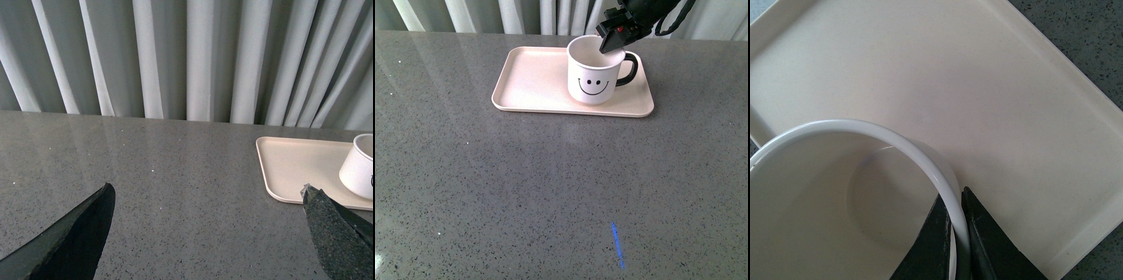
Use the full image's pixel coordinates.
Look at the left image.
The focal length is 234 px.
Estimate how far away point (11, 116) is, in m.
0.71
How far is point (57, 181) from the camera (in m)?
0.46
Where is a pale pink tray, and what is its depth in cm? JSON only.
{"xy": [291, 169], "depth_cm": 49.8}
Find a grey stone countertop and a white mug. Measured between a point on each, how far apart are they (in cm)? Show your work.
Grey stone countertop: pixel (146, 146), depth ≈ 57.1 cm
White mug: pixel (361, 169), depth ≈ 38.0 cm
Gap across the image ≈ 38.7 cm
Depth gap = 57.1 - 38.0 = 19.1 cm
Straight-line distance = sqrt(gap across the image^2 + depth gap^2) = sqrt(38.7^2 + 19.1^2) = 43.2 cm
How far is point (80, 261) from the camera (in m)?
0.07
